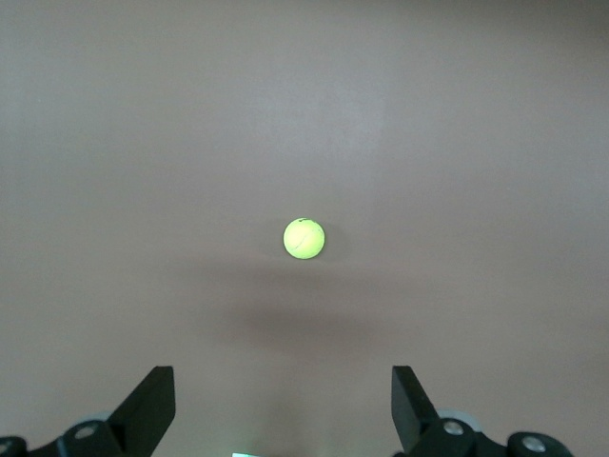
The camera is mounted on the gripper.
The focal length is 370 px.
[request] the tennis ball at 303,235, width
a) 235 millimeters b) 123 millimeters c) 64 millimeters
[reply] c)
